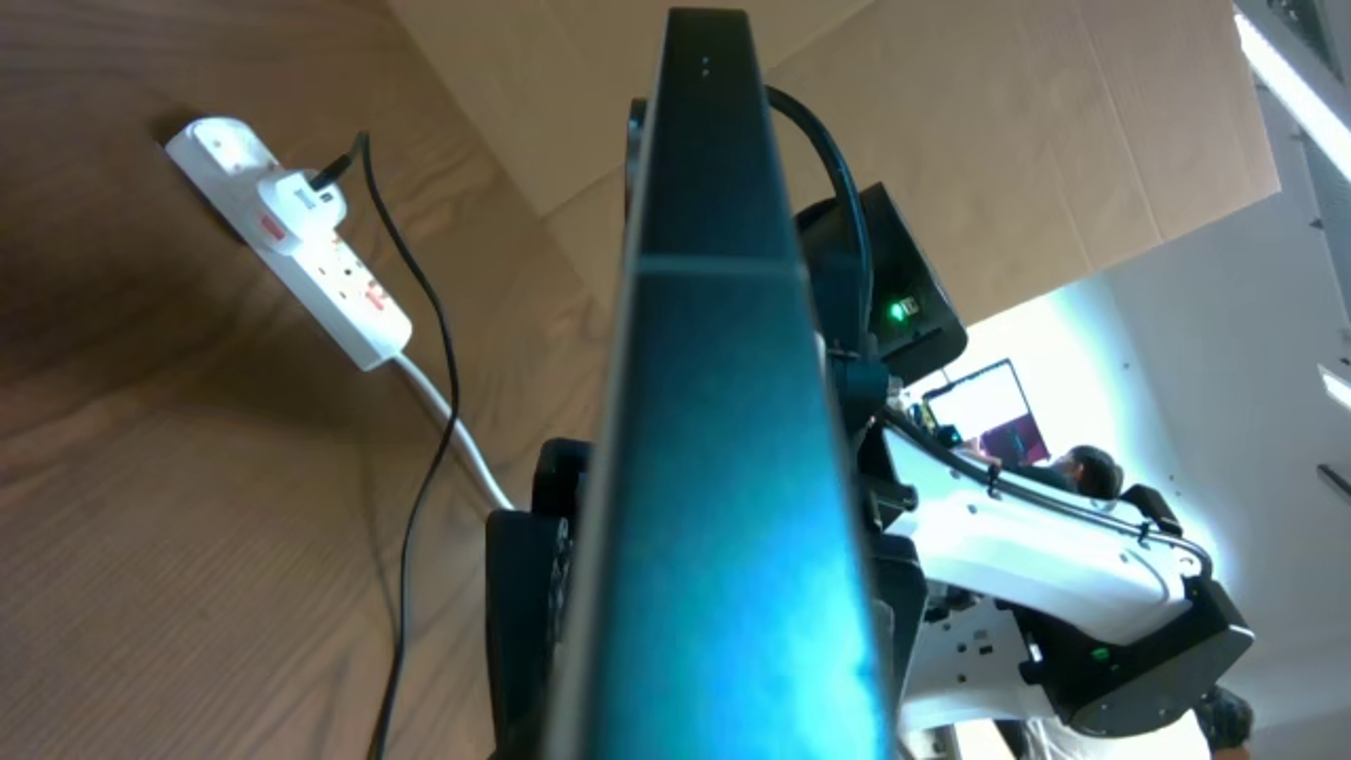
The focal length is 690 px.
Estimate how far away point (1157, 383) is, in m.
3.548
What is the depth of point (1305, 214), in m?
3.143
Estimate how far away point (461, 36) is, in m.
0.825
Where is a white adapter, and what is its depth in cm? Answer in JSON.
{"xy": [283, 214], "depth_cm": 46.7}
